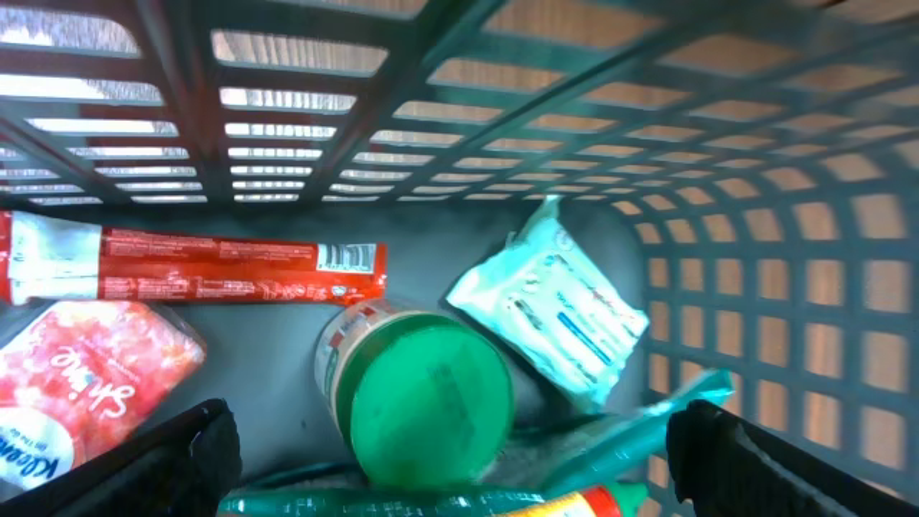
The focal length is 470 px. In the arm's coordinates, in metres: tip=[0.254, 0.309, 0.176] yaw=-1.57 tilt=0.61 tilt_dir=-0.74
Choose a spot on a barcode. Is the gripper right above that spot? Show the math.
Barcode: at (342, 257)
Going straight down, the gripper lands at: (361, 348)
Error right in the image ≈ 0.005 m (measured parallel to the ground, though from here the point appears left of the landing spot)
Error up in the image ≈ 0.031 m
Image right, in the arm's axes = (cos(yaw), sin(yaw)) = (cos(-1.57), sin(-1.57)) = (0.001, -1.000)
Image up, in the arm's axes = (-sin(yaw), cos(yaw)) = (1.000, 0.001)
Move = error right × image right + error up × image up = 0.005 × (0.001, -1.000) + 0.031 × (1.000, 0.001) = (0.031, -0.005) m
Target = tip + move = (0.254, 0.309) + (0.031, -0.005) = (0.285, 0.304) m
Length of the move = √(0.031² + (-0.005)²) = 0.031 m
Lined up (within 0.02 m)? 0.031 ≥ 0.02, so no
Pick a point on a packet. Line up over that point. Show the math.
Packet: at (537, 293)
Going straight down, the gripper lands at: (361, 348)
Error right in the image ≈ 0.108 m
Error up in the image ≈ 0.013 m
Image right, in the arm's axes = (cos(yaw), sin(yaw)) = (cos(-1.57), sin(-1.57)) = (0.001, -1.000)
Image up, in the arm's axes = (-sin(yaw), cos(yaw)) = (1.000, 0.001)
Move = error right × image right + error up × image up = 0.108 × (0.001, -1.000) + 0.013 × (1.000, 0.001) = (0.013, -0.108) m
Target = tip + move = (0.254, 0.309) + (0.013, -0.108) = (0.267, 0.201) m
Length of the move = √(0.013² + (-0.108)²) = 0.109 m
Lined up before the move (within 0.02 m)? 0.109 ≥ 0.02, so no
